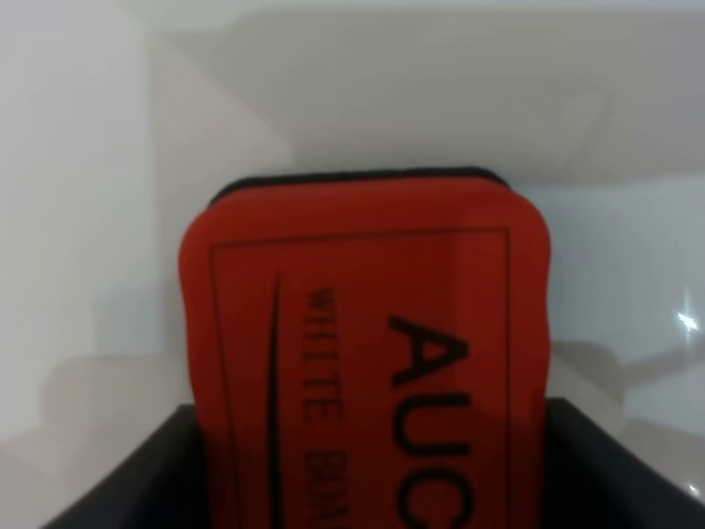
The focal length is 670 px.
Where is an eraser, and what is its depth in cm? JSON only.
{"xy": [364, 353], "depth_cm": 9.3}
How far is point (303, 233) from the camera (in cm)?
9.0
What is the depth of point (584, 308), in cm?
13.2
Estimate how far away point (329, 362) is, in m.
0.093
